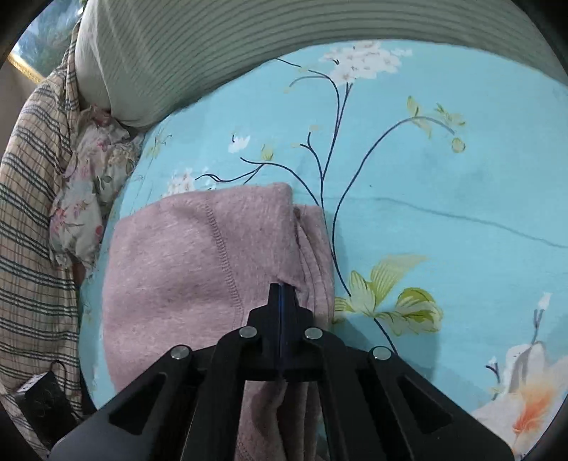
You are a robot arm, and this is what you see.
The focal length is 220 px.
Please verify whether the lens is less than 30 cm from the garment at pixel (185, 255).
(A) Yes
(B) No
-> (A) Yes
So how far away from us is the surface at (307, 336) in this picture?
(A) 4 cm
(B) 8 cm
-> (B) 8 cm
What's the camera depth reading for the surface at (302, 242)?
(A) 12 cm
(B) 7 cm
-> (A) 12 cm
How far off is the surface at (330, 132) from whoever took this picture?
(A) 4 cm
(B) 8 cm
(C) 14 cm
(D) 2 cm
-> (C) 14 cm
